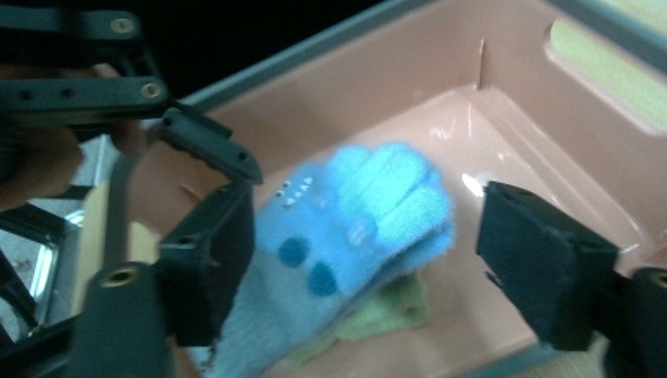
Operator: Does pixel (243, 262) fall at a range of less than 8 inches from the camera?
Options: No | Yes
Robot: Yes
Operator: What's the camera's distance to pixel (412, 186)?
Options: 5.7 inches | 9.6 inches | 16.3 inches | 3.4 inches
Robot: 5.7 inches
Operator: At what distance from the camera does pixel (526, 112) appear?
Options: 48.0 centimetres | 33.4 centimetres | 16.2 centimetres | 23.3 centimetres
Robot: 23.3 centimetres
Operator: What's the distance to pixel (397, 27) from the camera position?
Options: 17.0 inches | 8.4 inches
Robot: 8.4 inches
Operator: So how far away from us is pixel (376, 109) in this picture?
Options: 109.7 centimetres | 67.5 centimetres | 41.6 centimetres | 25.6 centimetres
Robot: 25.6 centimetres
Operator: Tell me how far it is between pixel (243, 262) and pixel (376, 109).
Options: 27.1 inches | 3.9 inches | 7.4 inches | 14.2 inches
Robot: 7.4 inches
